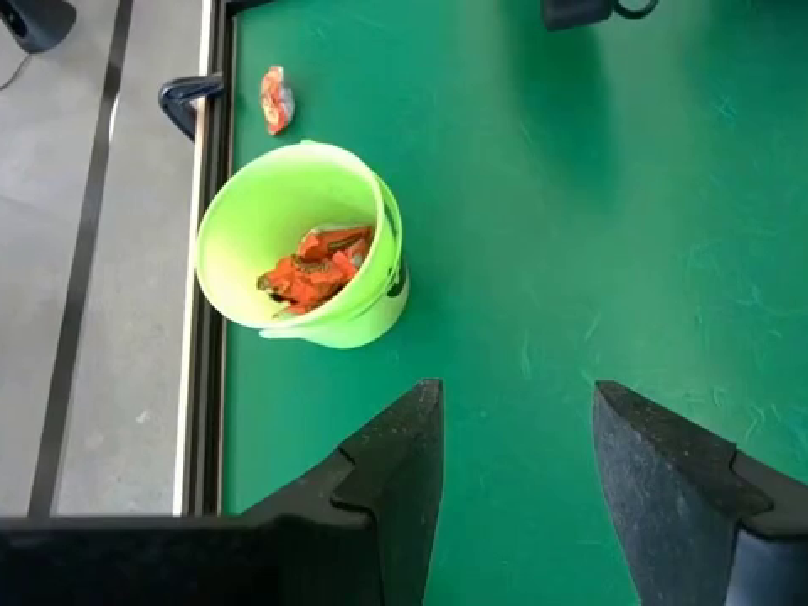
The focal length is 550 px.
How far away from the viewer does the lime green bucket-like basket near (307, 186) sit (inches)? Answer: 17.5 inches
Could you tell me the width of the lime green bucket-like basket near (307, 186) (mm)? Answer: 153 millimetres
